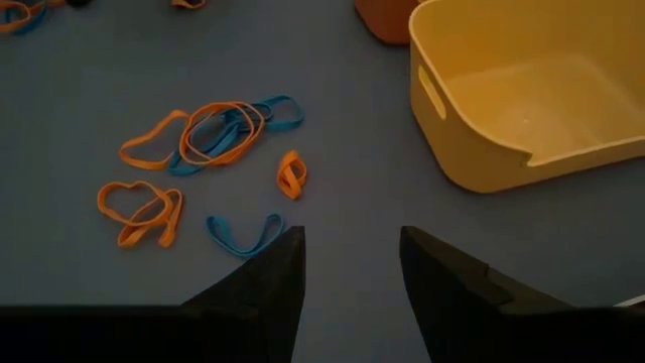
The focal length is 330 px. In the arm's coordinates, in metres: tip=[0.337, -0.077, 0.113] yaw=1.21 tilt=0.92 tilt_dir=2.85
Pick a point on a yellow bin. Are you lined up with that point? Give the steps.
Yellow bin: at (527, 85)
Spot straight below the gripper: (358, 310)
Offset right in the image ≈ 0.163 m
Offset up in the image ≈ 0.190 m
Image right, in the arm's axes = (cos(yaw), sin(yaw)) = (cos(1.21), sin(1.21)) = (0.353, 0.936)
Image up, in the arm's axes = (-sin(yaw), cos(yaw)) = (-0.936, 0.353)
Move = offset right × image right + offset up × image up = 0.163 × (0.353, 0.936) + 0.190 × (-0.936, 0.353) = (-0.120, 0.220) m
Goal = tip + move = (0.337, -0.077) + (-0.120, 0.220) = (0.217, 0.143) m
Distance to move = √((-0.120)² + 0.220²) = 0.251 m
Lined up (within 0.02 m)? 0.251 ≥ 0.02, so no
